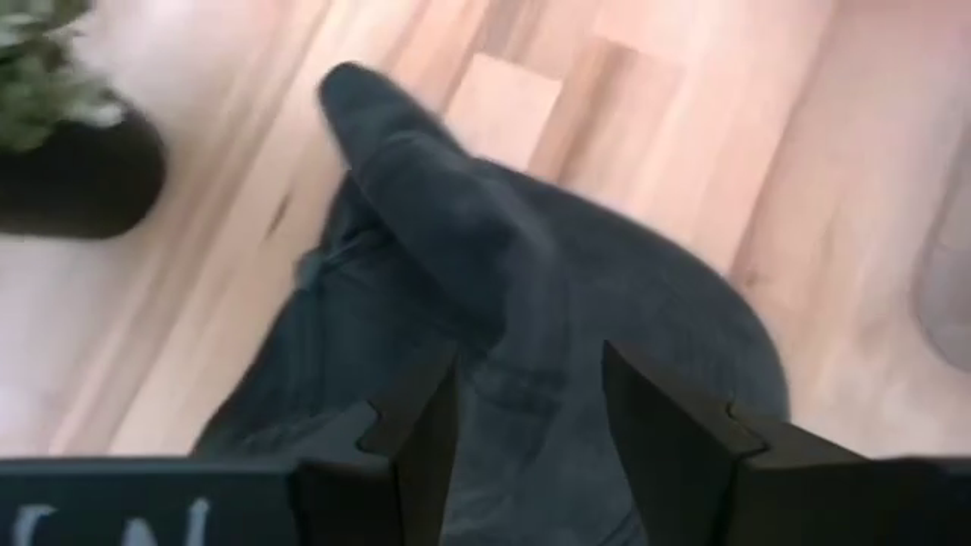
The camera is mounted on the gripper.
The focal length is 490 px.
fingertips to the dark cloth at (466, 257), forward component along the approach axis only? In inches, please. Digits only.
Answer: 3.3
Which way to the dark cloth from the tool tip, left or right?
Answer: left
